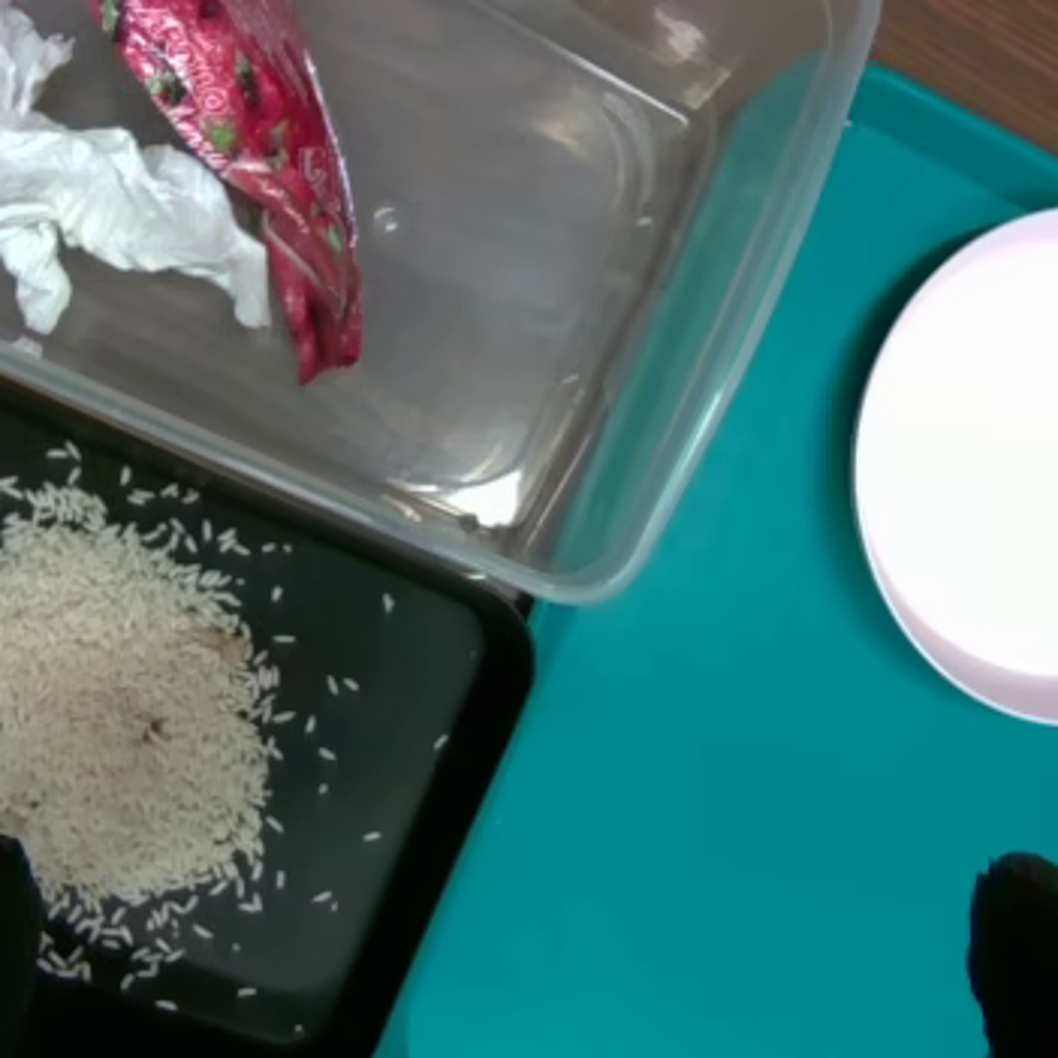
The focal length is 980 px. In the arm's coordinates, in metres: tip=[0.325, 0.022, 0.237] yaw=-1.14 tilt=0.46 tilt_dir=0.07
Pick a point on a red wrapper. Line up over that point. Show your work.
Red wrapper: pixel (215, 49)
Where the gripper would land: (387, 622)
Gap right in the picture ≈ -0.053 m
Gap up in the picture ≈ 0.171 m
Picture right, in the arm's axes = (cos(yaw), sin(yaw)) = (cos(-1.14), sin(-1.14)) = (0.418, -0.909)
Picture up, in the arm's axes = (-sin(yaw), cos(yaw)) = (0.909, 0.418)
Move = gap right * picture right + gap up * picture up = -0.053 * (0.418, -0.909) + 0.171 * (0.909, 0.418) = (0.133, 0.120) m
Goal = tip + move = (0.325, 0.022) + (0.133, 0.120) = (0.458, 0.142) m
Length of the move = sqrt(0.133^2 + 0.120^2) = 0.179 m
Lined up before the move (within 0.02 m)? 0.179 >= 0.02, so no
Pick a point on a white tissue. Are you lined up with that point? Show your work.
White tissue: pixel (13, 179)
Where the gripper would land: (387, 622)
Gap right in the picture ≈ -0.107 m
Gap up in the picture ≈ 0.128 m
Picture right, in the arm's axes = (cos(yaw), sin(yaw)) = (cos(-1.14), sin(-1.14)) = (0.418, -0.909)
Picture up, in the arm's axes = (-sin(yaw), cos(yaw)) = (0.909, 0.418)
Move = gap right * picture right + gap up * picture up = -0.107 * (0.418, -0.909) + 0.128 * (0.909, 0.418) = (0.072, 0.151) m
Goal = tip + move = (0.325, 0.022) + (0.072, 0.151) = (0.397, 0.173) m
Length of the move = sqrt(0.072^2 + 0.151^2) = 0.167 m
Lined up (within 0.02 m)? 0.167 >= 0.02, so no
